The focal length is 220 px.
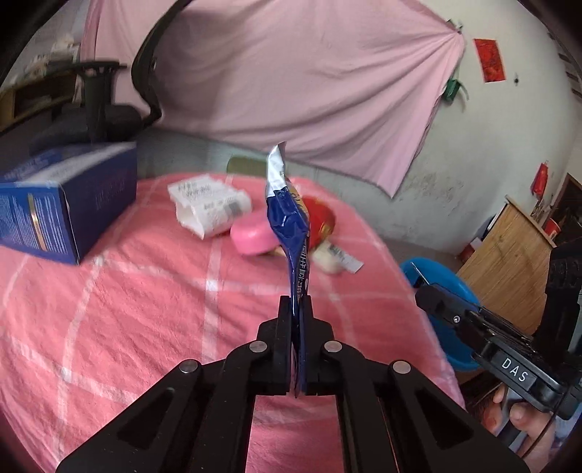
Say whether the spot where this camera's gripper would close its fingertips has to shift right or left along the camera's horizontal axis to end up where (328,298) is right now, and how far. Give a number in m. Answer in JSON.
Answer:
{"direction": "right", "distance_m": 0.031}

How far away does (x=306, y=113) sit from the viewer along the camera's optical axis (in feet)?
2.71

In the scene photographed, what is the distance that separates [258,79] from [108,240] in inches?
34.26

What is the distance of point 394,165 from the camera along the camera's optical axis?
3.294 ft

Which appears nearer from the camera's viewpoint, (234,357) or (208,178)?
(234,357)

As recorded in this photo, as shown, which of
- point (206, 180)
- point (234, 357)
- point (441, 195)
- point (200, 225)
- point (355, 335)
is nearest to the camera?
point (234, 357)

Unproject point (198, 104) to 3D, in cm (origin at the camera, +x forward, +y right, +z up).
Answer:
(73.7, -39.2, 58.6)

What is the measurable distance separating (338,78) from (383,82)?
8.20 inches

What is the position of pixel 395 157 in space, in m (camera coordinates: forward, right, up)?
(0.988, 0.525, 0.446)

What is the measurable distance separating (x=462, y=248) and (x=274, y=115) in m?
1.89

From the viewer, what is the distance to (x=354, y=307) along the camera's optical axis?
181 mm

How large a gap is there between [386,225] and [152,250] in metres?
1.39

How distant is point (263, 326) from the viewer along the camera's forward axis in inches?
3.61

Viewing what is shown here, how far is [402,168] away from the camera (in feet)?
3.23

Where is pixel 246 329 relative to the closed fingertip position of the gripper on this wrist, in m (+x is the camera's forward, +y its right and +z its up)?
(0.006, -0.029, -0.020)

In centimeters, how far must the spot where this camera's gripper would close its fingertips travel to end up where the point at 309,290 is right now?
5.6

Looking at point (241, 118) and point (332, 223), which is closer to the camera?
point (332, 223)

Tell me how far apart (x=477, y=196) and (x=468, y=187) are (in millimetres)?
173

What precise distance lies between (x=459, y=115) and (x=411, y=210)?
71.5cm

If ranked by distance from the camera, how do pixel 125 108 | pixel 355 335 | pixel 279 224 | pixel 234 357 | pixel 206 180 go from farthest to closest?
pixel 125 108 > pixel 206 180 > pixel 355 335 > pixel 279 224 > pixel 234 357

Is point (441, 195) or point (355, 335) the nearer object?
point (355, 335)

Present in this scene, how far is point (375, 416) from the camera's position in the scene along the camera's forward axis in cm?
4.1

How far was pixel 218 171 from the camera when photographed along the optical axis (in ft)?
3.25

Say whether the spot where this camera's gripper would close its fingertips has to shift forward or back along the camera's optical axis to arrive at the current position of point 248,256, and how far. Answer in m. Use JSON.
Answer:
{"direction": "forward", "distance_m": 0.064}

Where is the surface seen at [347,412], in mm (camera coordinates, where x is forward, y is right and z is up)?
(45, 14, -43)

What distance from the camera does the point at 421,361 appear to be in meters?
0.15

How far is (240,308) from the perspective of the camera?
0.15 metres
